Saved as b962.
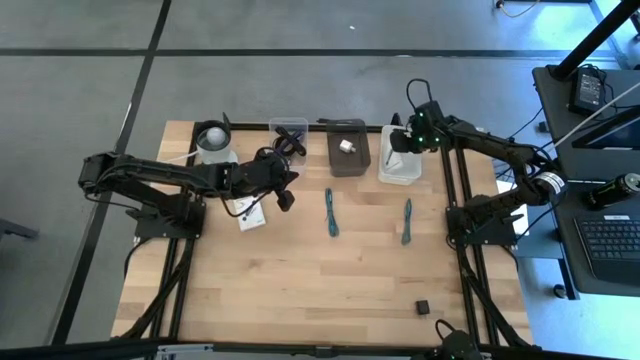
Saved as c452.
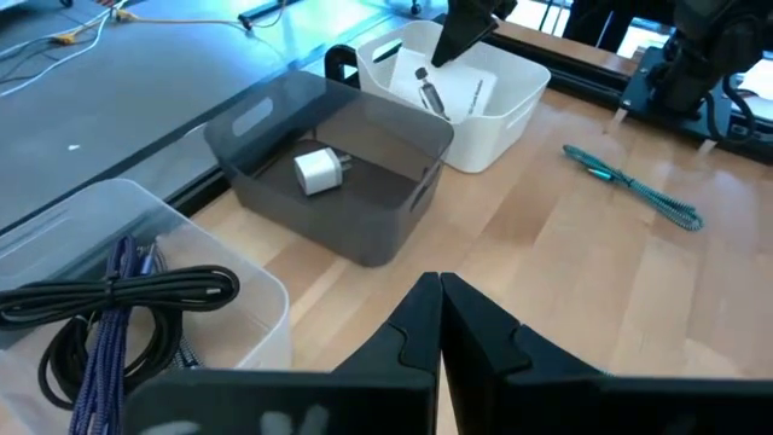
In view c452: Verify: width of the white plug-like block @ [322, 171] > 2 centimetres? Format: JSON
{"estimate": true}
